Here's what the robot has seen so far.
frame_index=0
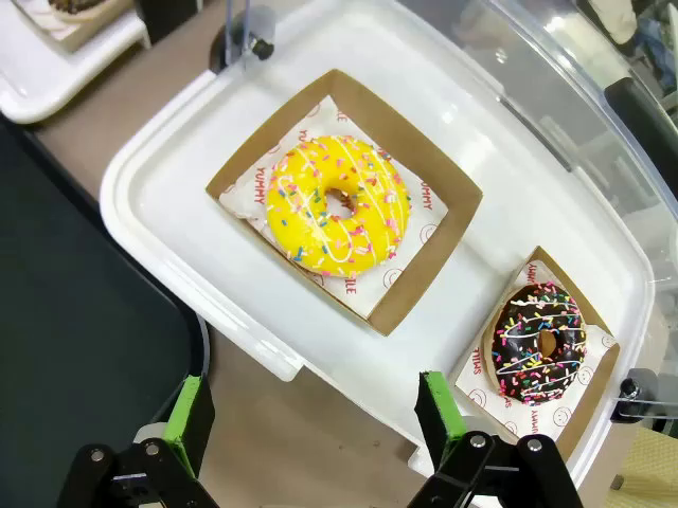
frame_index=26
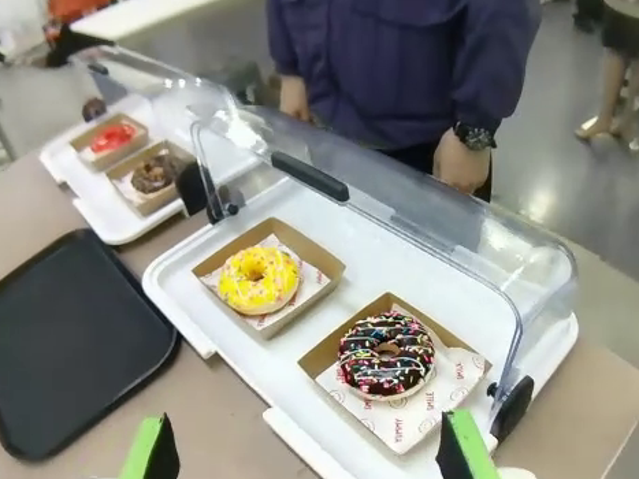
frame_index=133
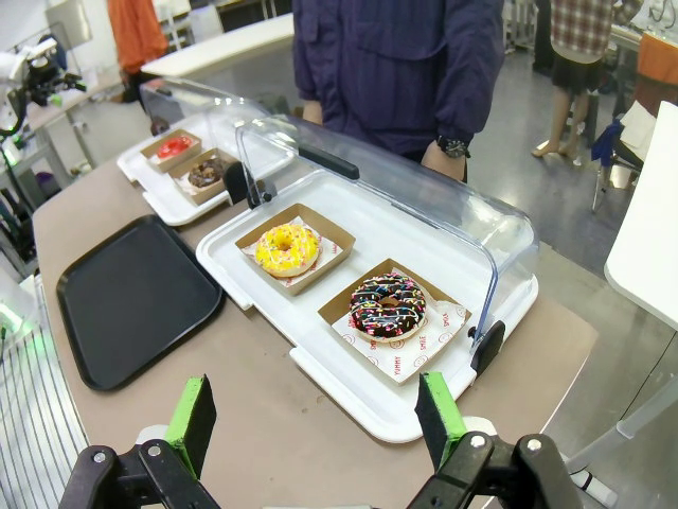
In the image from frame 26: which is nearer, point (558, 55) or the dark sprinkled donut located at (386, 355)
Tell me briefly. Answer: Should be the dark sprinkled donut located at (386, 355).
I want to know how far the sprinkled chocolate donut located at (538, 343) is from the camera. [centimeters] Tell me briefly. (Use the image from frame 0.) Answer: 24.5 cm or so.
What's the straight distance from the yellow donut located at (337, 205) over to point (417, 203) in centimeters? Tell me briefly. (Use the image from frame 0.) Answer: Estimated: 6.3 cm.
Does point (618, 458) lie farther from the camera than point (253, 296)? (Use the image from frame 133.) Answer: Yes.
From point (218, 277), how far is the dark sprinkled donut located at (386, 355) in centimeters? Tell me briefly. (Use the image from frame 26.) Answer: Roughly 24.0 cm.
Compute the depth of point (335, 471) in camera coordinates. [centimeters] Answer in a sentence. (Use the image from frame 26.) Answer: The depth is 39.3 cm.
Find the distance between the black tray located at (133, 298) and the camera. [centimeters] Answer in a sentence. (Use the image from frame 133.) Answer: The depth is 56.8 cm.
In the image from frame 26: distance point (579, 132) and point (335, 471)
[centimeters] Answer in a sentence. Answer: The distance is about 252.6 cm.
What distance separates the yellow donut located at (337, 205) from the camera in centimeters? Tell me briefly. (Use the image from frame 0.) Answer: About 25.1 cm from the camera.
